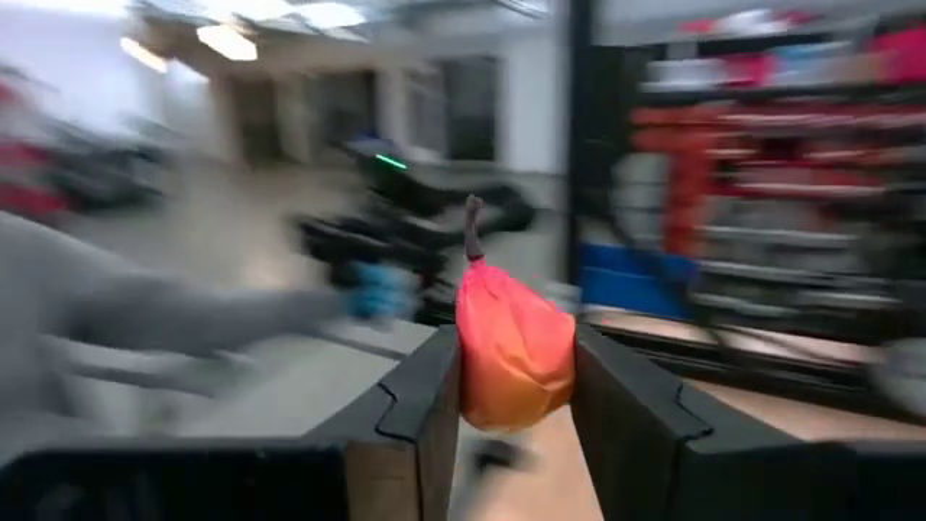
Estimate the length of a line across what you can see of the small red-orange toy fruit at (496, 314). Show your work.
Actual size ≈ 2.5 cm
Edge pixels: (455, 314), (567, 314)
Apparent size = 567 − 455 = 112 px
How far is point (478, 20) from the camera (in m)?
4.87
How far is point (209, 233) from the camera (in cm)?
430.7
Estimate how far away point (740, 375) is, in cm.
56.6
